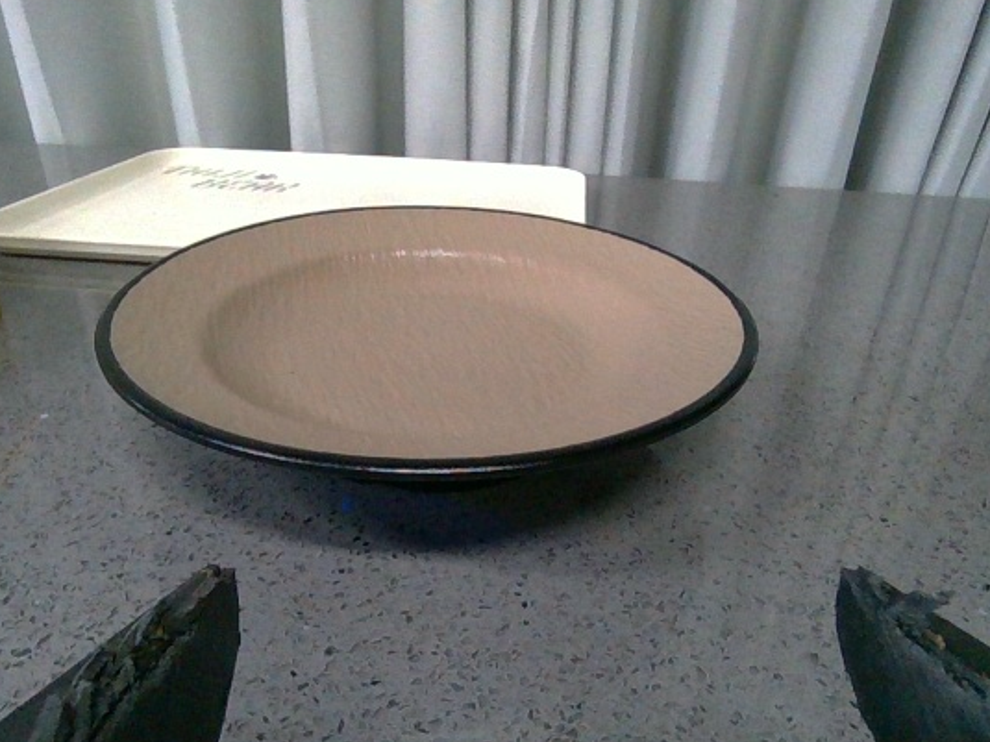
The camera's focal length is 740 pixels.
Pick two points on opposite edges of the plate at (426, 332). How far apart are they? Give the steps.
Real size ≈ 20.4 cm
Opposite edges: (95, 346), (757, 346)
Size in the image = 757 - 95 = 662 px
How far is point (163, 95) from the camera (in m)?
0.720
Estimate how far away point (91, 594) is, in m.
0.201
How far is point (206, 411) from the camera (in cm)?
19.7
